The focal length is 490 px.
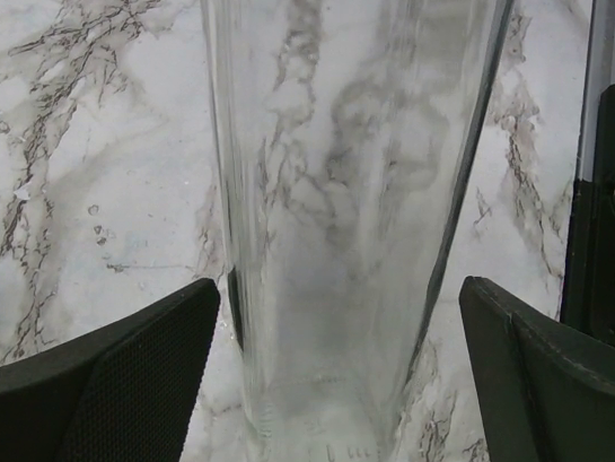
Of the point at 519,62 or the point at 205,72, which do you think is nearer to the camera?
the point at 205,72

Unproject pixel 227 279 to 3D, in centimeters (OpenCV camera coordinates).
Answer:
(-4.2, 2.6, 27.1)

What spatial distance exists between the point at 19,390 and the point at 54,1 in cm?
32.8

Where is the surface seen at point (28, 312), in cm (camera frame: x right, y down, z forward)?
(-13.6, 4.0, 25.6)

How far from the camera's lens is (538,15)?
1.209ft

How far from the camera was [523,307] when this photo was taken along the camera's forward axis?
0.11m

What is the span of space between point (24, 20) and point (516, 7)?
0.35 metres

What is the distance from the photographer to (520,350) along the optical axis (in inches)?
3.72

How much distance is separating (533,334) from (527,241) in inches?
8.85

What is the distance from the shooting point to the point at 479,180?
30.8 cm

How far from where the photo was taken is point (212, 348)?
0.26m

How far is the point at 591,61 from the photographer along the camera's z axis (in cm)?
35.8

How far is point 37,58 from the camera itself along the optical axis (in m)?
0.31

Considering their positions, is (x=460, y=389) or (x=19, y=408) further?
(x=460, y=389)

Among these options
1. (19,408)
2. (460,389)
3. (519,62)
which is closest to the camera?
(19,408)

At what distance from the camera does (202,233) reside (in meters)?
0.28

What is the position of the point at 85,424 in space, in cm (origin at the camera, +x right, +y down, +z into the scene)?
(-3.5, 3.1, 8.2)

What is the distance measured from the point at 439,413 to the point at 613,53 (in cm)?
31.6

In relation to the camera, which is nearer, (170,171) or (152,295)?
(152,295)

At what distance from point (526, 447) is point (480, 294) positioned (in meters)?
0.04

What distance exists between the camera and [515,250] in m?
0.29

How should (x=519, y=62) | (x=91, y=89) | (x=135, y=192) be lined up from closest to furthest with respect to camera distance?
(x=135, y=192)
(x=91, y=89)
(x=519, y=62)

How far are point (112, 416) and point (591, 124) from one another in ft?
1.19
